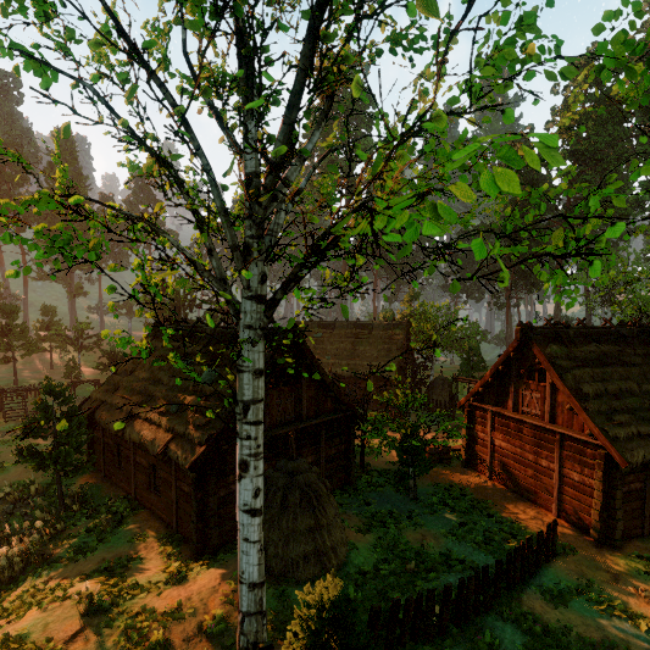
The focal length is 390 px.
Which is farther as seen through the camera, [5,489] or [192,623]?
[5,489]

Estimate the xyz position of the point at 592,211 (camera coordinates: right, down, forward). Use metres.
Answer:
(2.34, -0.98, 3.49)

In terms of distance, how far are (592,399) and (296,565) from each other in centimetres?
1263

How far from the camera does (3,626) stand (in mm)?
9205

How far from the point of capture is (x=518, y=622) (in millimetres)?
10237

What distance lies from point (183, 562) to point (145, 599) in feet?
8.99

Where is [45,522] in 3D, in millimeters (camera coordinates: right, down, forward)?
(-12420, 8816, 16838)

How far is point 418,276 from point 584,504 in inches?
2458

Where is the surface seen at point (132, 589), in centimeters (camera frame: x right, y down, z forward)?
(-529, 728, 1032)

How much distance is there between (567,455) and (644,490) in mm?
2659

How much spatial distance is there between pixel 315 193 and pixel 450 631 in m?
65.6

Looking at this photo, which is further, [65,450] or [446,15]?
[65,450]

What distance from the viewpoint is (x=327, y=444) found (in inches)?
699

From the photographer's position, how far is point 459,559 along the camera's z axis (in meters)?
12.9

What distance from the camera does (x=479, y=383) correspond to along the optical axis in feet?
66.4

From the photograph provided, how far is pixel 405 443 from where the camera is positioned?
17.6m

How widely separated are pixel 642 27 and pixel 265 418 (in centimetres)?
7839

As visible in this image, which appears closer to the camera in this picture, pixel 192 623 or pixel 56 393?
pixel 192 623

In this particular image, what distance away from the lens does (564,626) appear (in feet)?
33.2

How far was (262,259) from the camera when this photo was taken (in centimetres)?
752

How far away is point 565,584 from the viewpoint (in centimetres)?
1172

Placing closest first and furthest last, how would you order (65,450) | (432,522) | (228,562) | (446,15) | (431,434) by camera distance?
(446,15)
(228,562)
(432,522)
(65,450)
(431,434)

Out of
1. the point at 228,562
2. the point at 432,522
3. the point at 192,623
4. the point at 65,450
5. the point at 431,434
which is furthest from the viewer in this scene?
the point at 431,434
